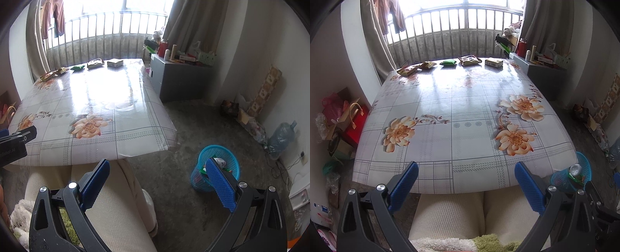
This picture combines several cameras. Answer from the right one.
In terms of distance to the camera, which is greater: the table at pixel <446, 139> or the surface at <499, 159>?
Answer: the table at pixel <446, 139>
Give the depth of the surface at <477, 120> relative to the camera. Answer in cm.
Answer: 28.0 centimetres
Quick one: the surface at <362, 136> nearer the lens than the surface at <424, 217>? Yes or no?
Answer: no
